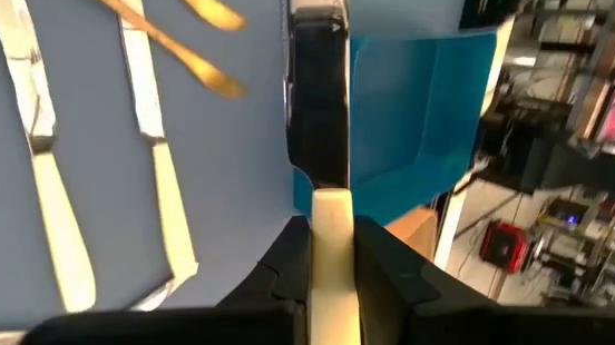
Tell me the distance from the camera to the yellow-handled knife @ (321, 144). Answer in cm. 10.0 cm
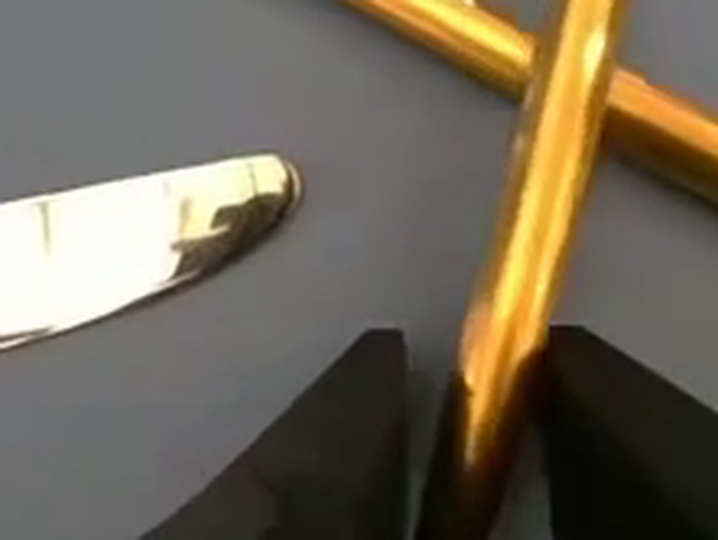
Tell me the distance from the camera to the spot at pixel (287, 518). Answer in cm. 6.7 cm
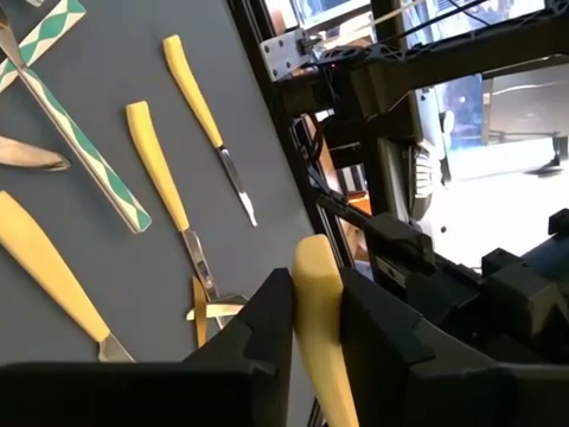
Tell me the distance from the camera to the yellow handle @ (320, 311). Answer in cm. 9.3 cm
